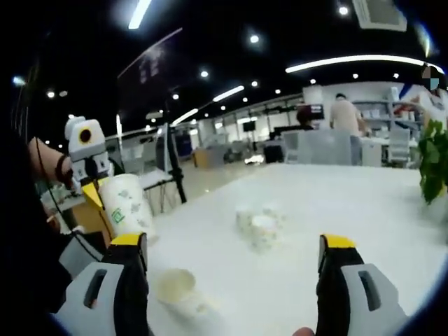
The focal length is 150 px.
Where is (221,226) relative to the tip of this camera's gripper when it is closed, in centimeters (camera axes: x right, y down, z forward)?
(-4.2, 13.0, 33.7)

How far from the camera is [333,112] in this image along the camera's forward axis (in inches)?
70.47

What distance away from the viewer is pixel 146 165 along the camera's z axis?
5.366 metres

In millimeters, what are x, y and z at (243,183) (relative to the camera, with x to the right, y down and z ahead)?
(69, 80, 869)

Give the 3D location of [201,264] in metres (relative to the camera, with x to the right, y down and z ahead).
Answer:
(-0.073, 0.228, 0.302)

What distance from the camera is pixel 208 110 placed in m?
5.623

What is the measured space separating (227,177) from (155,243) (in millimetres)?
3625

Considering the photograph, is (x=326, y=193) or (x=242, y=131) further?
(x=242, y=131)

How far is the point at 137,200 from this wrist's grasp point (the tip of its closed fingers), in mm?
122

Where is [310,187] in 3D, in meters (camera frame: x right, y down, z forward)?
(0.373, 0.081, 0.628)

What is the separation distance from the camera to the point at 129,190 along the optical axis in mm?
141

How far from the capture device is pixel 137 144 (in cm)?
522.0

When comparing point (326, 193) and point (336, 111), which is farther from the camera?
point (336, 111)

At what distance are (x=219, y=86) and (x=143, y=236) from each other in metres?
4.936

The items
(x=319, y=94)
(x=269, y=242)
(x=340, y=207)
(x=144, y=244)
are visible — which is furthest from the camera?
(x=319, y=94)

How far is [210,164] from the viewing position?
17.444ft

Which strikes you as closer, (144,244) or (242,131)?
(144,244)

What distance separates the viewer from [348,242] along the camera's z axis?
0.239 ft

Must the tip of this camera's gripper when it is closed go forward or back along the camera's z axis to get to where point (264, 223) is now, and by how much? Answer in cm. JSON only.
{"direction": "forward", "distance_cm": 17.9}

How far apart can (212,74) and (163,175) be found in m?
3.785

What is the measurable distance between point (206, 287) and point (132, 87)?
950 millimetres

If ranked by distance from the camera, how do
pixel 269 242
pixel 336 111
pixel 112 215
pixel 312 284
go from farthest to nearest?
pixel 336 111 > pixel 269 242 > pixel 312 284 > pixel 112 215

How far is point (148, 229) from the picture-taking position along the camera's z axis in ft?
0.454

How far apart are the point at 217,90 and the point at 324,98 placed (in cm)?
358.8

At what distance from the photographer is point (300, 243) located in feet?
1.025

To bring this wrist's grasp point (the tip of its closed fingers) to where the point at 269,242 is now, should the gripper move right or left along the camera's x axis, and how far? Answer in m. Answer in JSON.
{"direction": "right", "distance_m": 0.076}

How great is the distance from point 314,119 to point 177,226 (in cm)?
301.8
